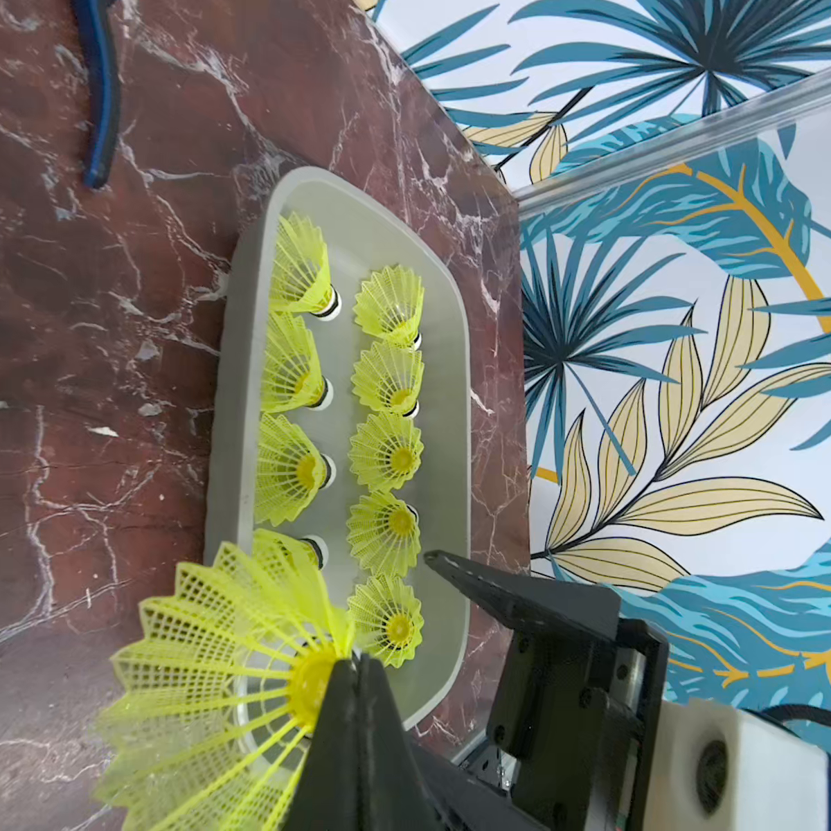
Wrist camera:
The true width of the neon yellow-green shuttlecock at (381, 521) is 5.9 cm.
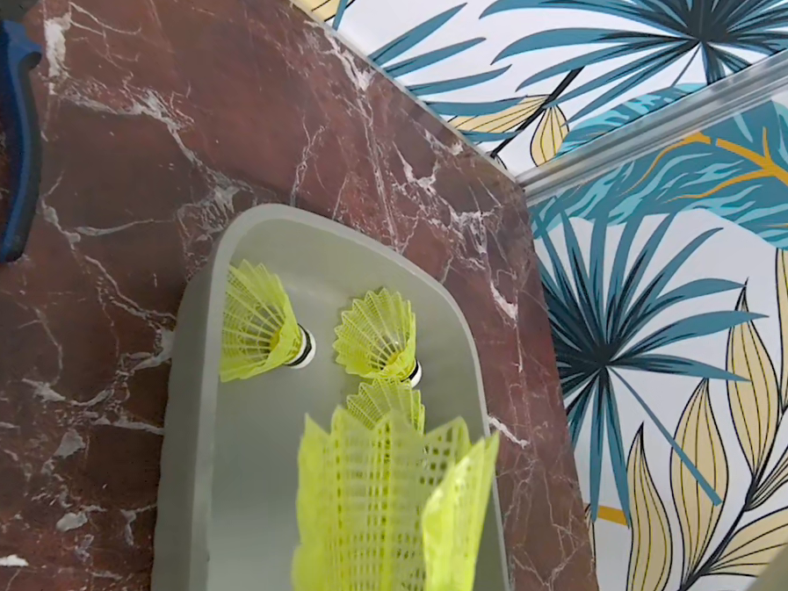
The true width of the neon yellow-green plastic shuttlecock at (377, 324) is 6.0 cm.
